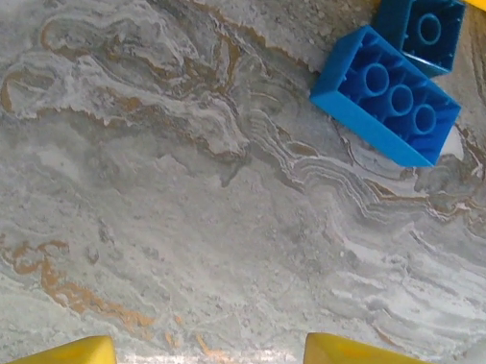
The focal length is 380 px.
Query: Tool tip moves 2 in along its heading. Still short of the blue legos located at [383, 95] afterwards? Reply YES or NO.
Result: YES
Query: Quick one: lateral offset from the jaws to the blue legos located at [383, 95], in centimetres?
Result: 7.6 cm right, approximately.
